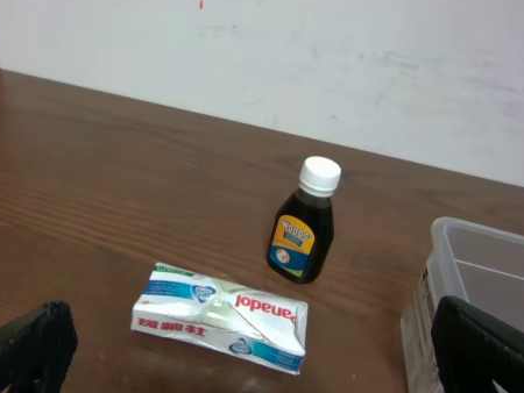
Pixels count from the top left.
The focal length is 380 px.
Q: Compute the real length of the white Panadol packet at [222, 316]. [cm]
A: My estimate is 11.8 cm.
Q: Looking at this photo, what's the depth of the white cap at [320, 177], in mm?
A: 289 mm from the camera.
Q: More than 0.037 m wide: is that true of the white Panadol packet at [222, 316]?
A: Yes.
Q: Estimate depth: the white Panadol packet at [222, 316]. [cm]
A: Depth: 25.9 cm.
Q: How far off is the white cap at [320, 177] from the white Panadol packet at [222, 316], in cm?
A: Around 12.4 cm, point to point.
